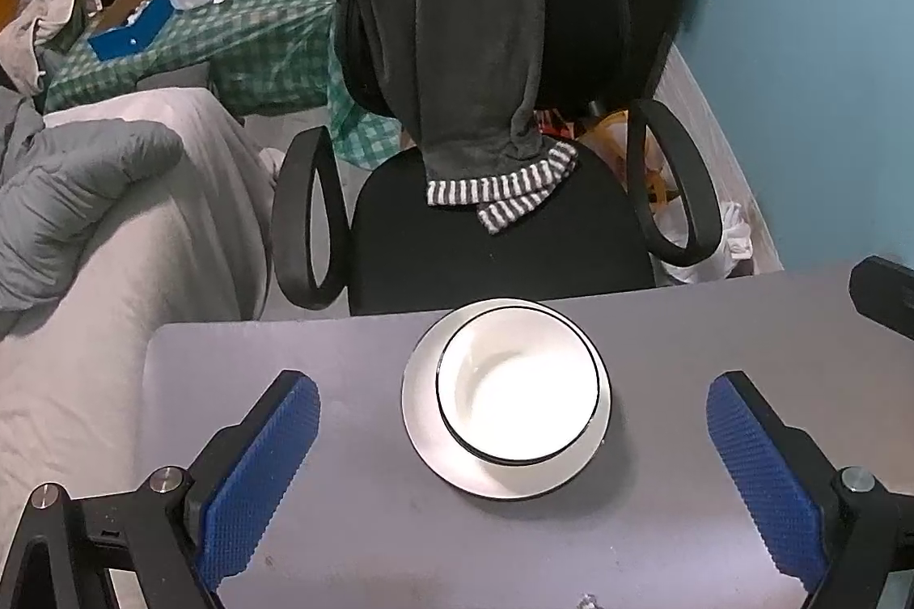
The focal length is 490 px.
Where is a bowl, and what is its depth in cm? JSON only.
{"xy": [515, 373], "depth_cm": 32.7}
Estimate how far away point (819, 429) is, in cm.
40.8
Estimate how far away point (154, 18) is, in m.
1.115
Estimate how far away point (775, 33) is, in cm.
72.2
